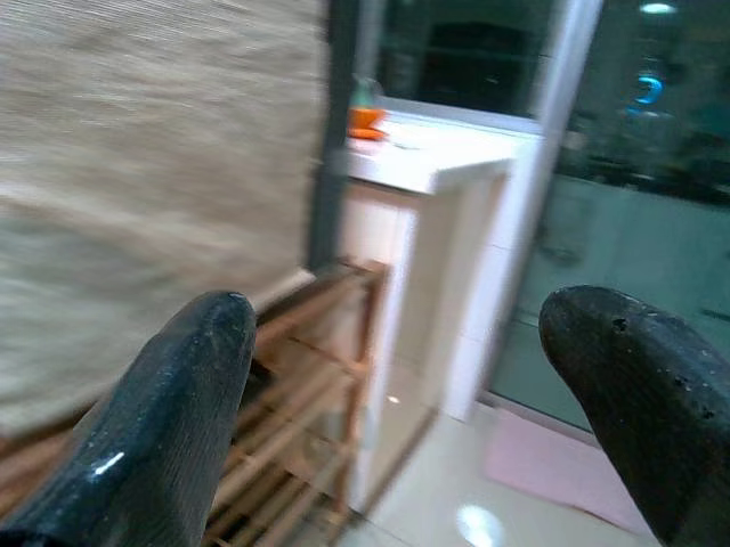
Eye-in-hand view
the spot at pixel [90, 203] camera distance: 31 cm
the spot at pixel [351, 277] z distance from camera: 69 cm
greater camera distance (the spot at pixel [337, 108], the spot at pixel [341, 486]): the spot at pixel [341, 486]
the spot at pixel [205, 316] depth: 8 cm
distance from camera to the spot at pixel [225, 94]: 38 cm
